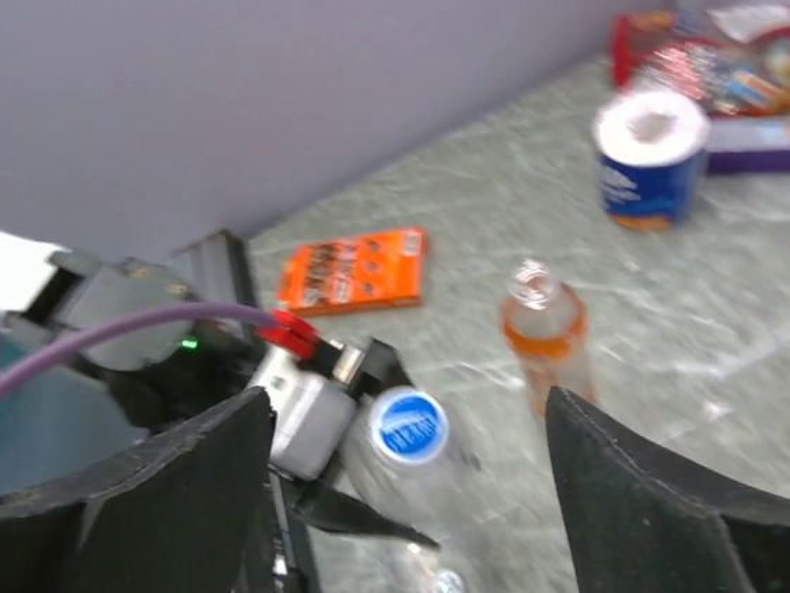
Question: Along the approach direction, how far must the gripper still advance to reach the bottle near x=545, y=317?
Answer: Close to 7.0 inches.

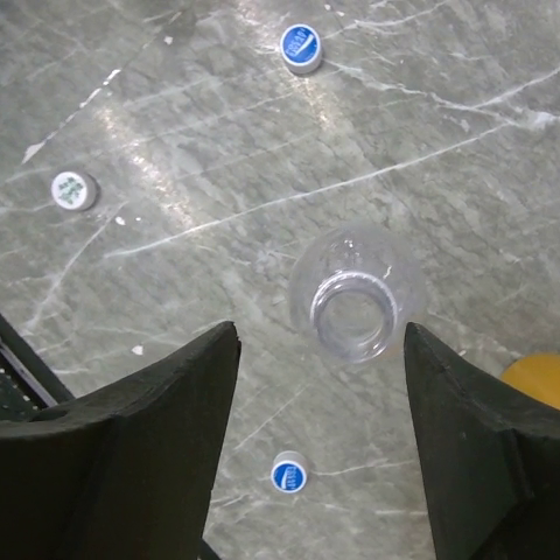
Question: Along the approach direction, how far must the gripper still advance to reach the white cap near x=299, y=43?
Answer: Close to 9.9 inches.

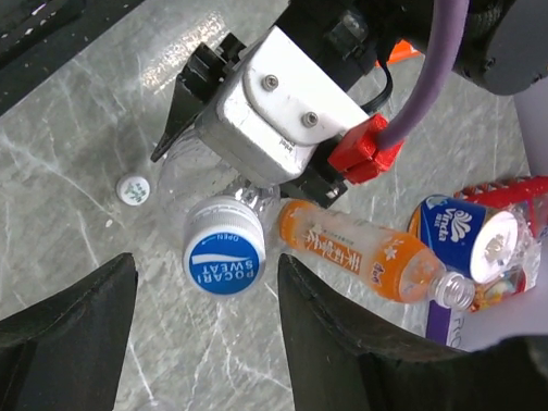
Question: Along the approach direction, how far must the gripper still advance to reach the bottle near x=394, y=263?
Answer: Close to 4.9 inches.

